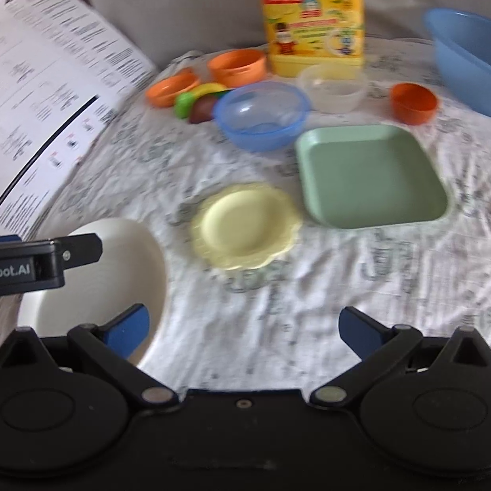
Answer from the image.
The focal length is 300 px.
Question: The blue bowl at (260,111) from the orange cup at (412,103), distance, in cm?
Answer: 20.5

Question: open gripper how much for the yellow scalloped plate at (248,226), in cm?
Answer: 9.9

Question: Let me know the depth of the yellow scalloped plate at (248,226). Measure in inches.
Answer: 10.4

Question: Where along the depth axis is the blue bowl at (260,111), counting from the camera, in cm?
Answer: 35.1

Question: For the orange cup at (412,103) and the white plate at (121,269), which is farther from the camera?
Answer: orange cup

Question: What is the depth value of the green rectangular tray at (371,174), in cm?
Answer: 27.4

